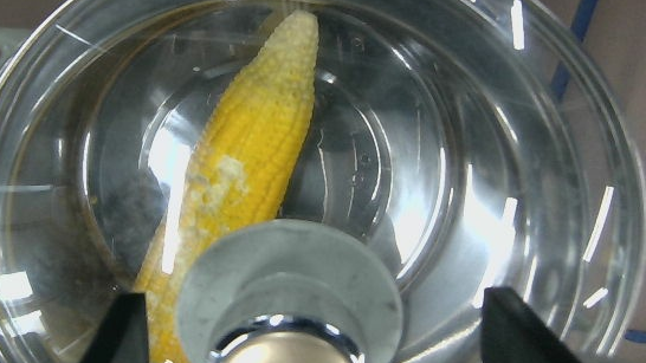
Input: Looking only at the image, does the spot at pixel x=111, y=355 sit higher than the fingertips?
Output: no
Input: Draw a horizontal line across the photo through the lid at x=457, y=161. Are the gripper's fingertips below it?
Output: yes
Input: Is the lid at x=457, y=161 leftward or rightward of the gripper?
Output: right
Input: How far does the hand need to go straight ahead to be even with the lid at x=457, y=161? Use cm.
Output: around 10.2 centimeters
